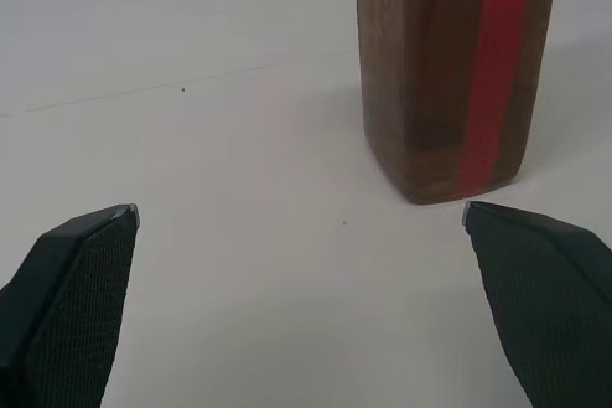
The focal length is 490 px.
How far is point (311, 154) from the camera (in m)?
0.208
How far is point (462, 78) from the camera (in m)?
0.149
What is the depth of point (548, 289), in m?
0.074
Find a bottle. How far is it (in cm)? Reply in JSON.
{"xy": [461, 36], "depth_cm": 14.2}
